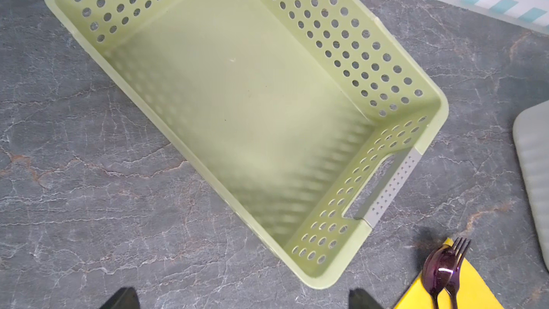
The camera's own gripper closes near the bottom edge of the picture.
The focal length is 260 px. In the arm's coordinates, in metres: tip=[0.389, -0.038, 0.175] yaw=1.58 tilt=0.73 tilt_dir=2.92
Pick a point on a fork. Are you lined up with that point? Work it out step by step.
Fork: pixel (455, 257)
Spot straight below the gripper: (205, 256)
Gap right in the image: about 0.274 m
Gap up in the image: about -0.008 m
Image right, in the arm's axes = (cos(yaw), sin(yaw)) = (cos(1.58), sin(1.58)) = (-0.009, 1.000)
Image up, in the arm's axes = (-sin(yaw), cos(yaw)) = (-1.000, -0.009)
Move = gap right * image right + gap up * image up = 0.274 * (-0.009, 1.000) + (-0.008) * (-1.000, -0.009) = (0.006, 0.274) m
Target = tip + move = (0.389, -0.038) + (0.006, 0.274) = (0.395, 0.236) m
Length of the move = sqrt(0.006^2 + 0.274^2) = 0.274 m
Lined up (within 0.02 m)? 0.274 >= 0.02, so no
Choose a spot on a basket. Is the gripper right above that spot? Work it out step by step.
Basket: pixel (263, 69)
Spot straight below the gripper: (205, 256)
Gap right in the image: about 0.062 m
Gap up in the image: about 0.190 m
Image right, in the arm's axes = (cos(yaw), sin(yaw)) = (cos(1.58), sin(1.58)) = (-0.009, 1.000)
Image up, in the arm's axes = (-sin(yaw), cos(yaw)) = (-1.000, -0.009)
Move = gap right * image right + gap up * image up = 0.062 * (-0.009, 1.000) + 0.190 * (-1.000, -0.009) = (-0.191, 0.060) m
Target = tip + move = (0.389, -0.038) + (-0.191, 0.060) = (0.198, 0.022) m
Length of the move = sqrt((-0.191)^2 + 0.060^2) = 0.200 m
Lined up (within 0.02 m)? 0.200 >= 0.02, so no
